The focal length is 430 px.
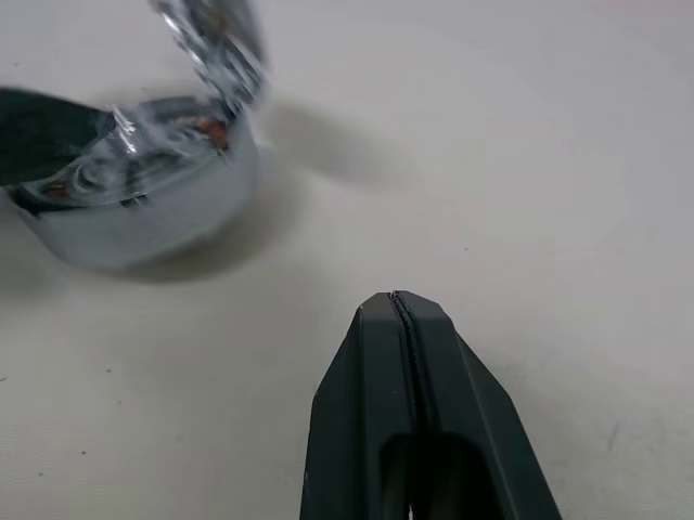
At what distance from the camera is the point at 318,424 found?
63mm

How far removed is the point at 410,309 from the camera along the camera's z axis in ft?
0.258

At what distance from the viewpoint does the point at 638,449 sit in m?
0.133

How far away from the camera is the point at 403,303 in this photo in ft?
0.270

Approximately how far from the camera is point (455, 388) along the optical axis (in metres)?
0.063

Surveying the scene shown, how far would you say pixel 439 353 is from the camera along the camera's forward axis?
68 millimetres

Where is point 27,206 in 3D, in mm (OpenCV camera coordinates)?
(-107, -18, 144)

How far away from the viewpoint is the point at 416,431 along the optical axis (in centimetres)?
5.9

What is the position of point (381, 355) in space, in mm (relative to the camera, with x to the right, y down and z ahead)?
(6, 15, 67)

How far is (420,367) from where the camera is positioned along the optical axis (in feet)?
0.216

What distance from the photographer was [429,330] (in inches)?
2.82

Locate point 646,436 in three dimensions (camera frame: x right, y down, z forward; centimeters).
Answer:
(9.7, 5.7, 13.6)
